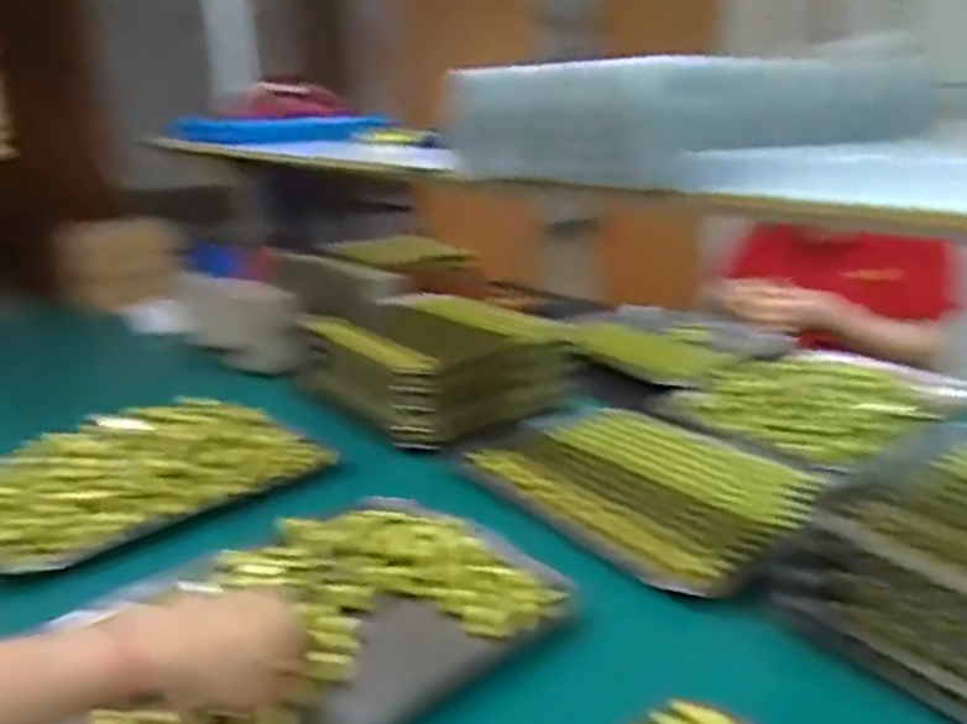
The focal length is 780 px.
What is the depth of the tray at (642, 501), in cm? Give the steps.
Endpoints: (470, 447), (774, 548)
Actual size ~ 35.7 cm
Size in pixels = sqrt((774 - 470)**2 + (548 - 447)**2) = 320 px
Distance = focal length * actual size / size in pixels = 780 * 35.7 / 320 = 87.0 cm
